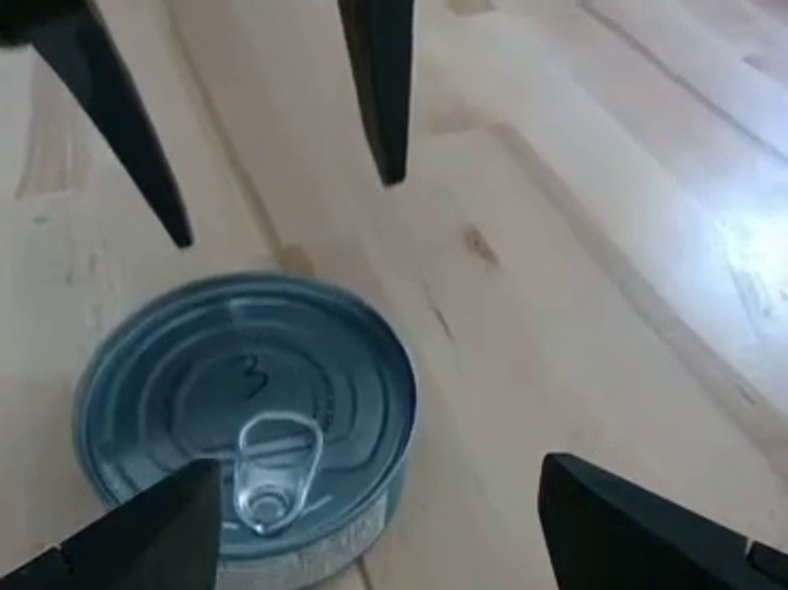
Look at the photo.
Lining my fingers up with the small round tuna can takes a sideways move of 3.1 cm to the left.
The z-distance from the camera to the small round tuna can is 18.3 cm.
